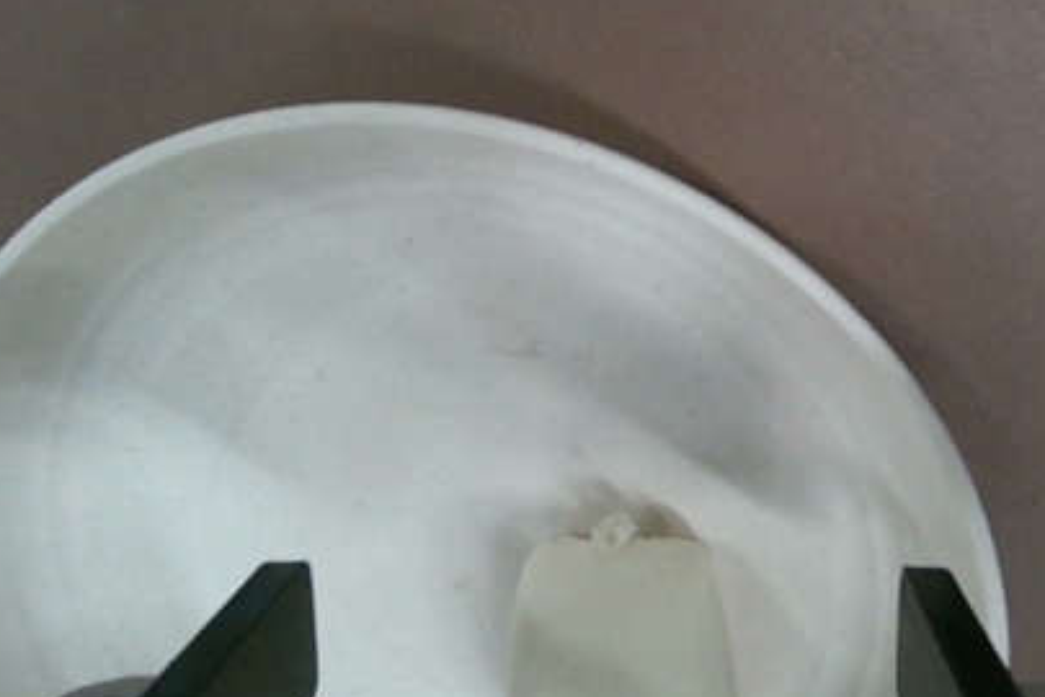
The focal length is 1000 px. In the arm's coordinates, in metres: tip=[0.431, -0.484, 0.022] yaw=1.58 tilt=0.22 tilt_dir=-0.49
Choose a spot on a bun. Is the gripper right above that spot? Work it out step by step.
Bun: at (623, 693)
Where the gripper would land: (612, 603)
Offset right in the picture ≈ 0.004 m
Offset up in the picture ≈ -0.010 m
Picture right, in the arm's axes = (cos(yaw), sin(yaw)) = (cos(1.58), sin(1.58)) = (-0.009, 1.000)
Picture up, in the arm's axes = (-sin(yaw), cos(yaw)) = (-1.000, -0.009)
Move = offset right × picture right + offset up × picture up = 0.004 × (-0.009, 1.000) + (-0.010) × (-1.000, -0.009) = (0.010, 0.004) m
New position = tip + move = (0.431, -0.484) + (0.010, 0.004) = (0.441, -0.480) m
Distance to move = √(0.010² + 0.004²) = 0.011 m
Lined up (within 0.02 m)? 0.011 < 0.02, so yes
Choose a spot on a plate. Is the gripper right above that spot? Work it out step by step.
Plate: at (354, 370)
Where the gripper would land: (612, 603)
Offset right in the picture ≈ -0.050 m
Offset up in the picture ≈ 0.033 m
Picture right, in the arm's axes = (cos(yaw), sin(yaw)) = (cos(1.58), sin(1.58)) = (-0.009, 1.000)
Picture up, in the arm's axes = (-sin(yaw), cos(yaw)) = (-1.000, -0.009)
Move = offset right × picture right + offset up × picture up = -0.050 × (-0.009, 1.000) + 0.033 × (-1.000, -0.009) = (-0.033, -0.050) m
New position = tip + move = (0.431, -0.484) + (-0.033, -0.050) = (0.398, -0.534) m
Distance to move = √((-0.033)² + (-0.050)²) = 0.060 m
Lined up (within 0.02 m)? 0.060 ≥ 0.02, so no
